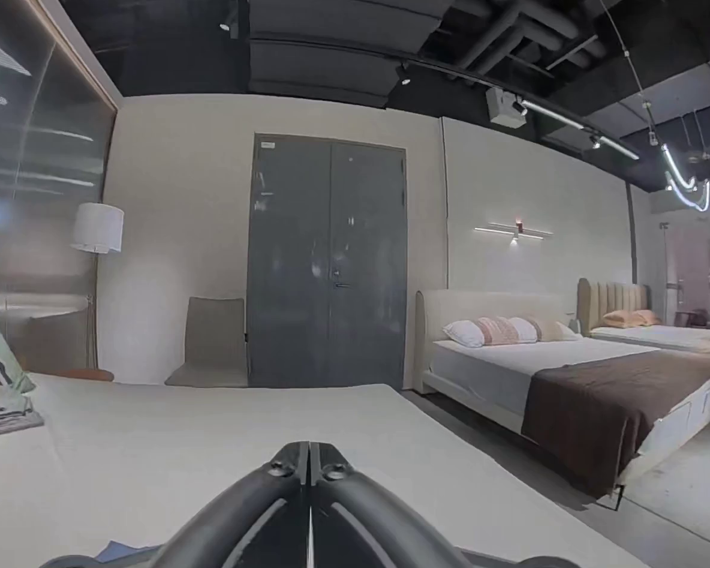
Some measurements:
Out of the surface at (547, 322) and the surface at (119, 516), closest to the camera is the surface at (119, 516).
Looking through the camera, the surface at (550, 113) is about 2.76 m away.
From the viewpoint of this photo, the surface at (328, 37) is 2.13 m away.
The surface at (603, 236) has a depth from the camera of 3.99 m.
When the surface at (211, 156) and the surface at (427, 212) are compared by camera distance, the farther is the surface at (427, 212).
